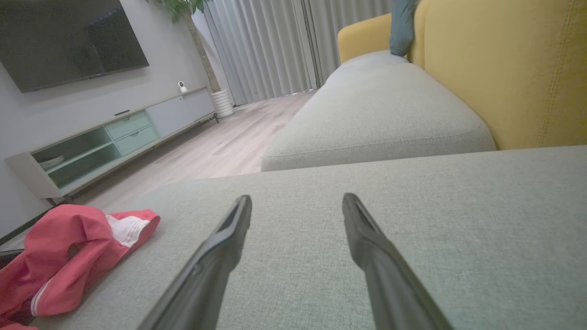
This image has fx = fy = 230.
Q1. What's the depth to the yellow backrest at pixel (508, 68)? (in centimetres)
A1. About 41.3 centimetres.

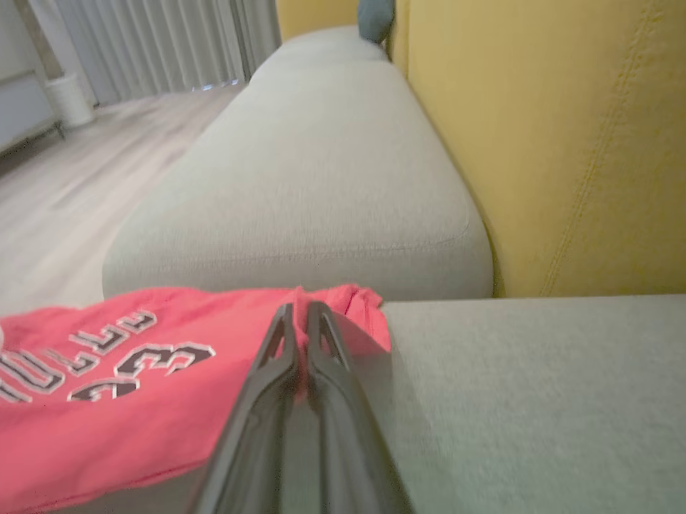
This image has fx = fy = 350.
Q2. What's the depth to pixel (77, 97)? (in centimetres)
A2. About 268.5 centimetres.

